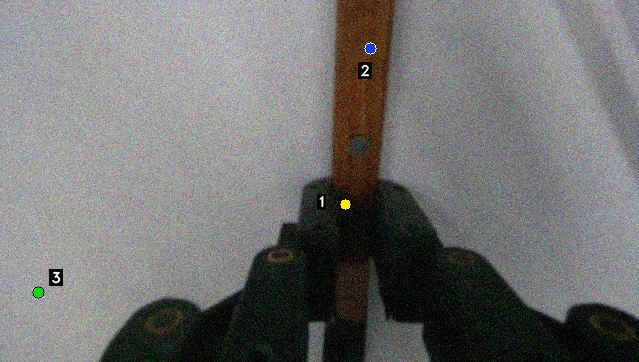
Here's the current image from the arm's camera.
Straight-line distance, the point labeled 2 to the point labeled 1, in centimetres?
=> 3.8cm
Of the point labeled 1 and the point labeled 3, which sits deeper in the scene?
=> the point labeled 3
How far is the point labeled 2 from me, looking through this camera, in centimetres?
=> 7.5cm
